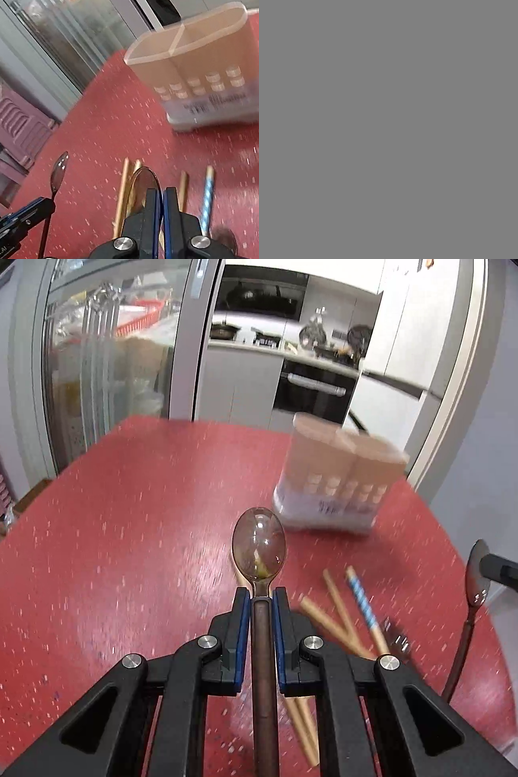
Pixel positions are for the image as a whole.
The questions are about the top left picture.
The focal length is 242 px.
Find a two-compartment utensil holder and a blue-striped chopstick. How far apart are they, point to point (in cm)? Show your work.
Two-compartment utensil holder: pixel (204, 56), depth ≈ 24.0 cm
Blue-striped chopstick: pixel (208, 193), depth ≈ 25.7 cm
Difference in the image plane ≈ 14.7 cm
Depth difference = 25.7 − 24.0 = 1.7 cm
Straight-line distance = √(difference in the image plane² + depth difference²) = √(14.7² + 1.7²) = 14.8 cm
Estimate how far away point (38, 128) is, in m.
1.47
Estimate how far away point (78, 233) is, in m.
0.32
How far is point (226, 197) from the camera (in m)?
0.25
